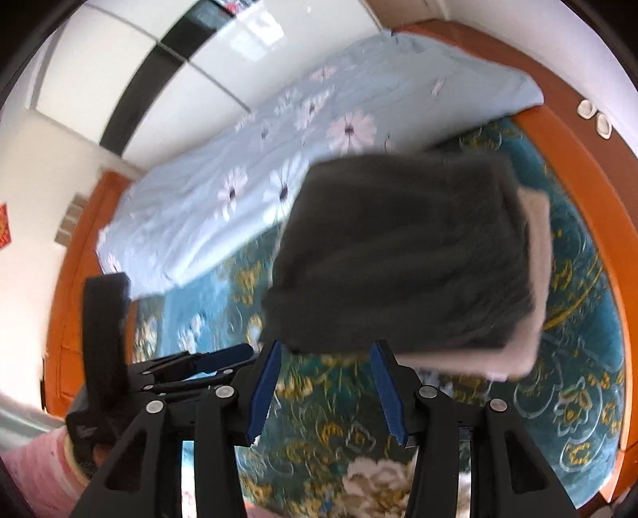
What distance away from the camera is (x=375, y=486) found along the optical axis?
298 millimetres

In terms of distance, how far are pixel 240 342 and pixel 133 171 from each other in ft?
6.446

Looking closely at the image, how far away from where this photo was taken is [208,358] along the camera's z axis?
20.3 cm

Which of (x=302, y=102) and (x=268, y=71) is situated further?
(x=268, y=71)

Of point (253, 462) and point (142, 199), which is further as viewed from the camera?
point (142, 199)

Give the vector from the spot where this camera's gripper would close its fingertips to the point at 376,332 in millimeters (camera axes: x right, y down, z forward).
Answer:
(37, 3, 42)

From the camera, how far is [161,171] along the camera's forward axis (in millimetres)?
1202

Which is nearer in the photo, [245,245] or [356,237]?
[356,237]

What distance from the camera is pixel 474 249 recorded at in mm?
134

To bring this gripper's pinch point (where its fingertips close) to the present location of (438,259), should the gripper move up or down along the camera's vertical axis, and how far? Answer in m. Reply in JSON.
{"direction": "up", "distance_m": 0.049}

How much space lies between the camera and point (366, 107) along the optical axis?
1.659 ft

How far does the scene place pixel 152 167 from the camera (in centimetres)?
150.1

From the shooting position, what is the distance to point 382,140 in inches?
17.70

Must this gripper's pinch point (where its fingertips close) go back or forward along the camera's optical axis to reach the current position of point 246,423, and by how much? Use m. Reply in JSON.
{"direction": "back", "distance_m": 0.065}

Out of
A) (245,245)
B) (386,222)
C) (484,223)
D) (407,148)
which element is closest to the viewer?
(484,223)

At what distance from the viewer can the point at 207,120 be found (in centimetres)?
130.0

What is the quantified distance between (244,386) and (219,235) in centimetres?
75.3

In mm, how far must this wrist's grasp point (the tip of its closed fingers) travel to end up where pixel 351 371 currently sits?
304

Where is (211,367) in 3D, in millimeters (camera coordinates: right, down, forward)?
(-103, 83, 200)

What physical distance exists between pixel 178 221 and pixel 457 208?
1131mm

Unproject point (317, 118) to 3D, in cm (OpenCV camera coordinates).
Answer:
(-1.7, -47.8, 62.5)

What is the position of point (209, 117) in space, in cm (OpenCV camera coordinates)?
(-77.3, -109.9, 128.2)

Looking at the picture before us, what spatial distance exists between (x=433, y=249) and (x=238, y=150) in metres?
1.009

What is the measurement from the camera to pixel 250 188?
0.685m

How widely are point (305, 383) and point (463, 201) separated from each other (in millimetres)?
416

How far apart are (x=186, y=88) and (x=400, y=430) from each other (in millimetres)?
1826

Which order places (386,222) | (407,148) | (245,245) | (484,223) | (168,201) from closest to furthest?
(484,223) → (386,222) → (407,148) → (245,245) → (168,201)
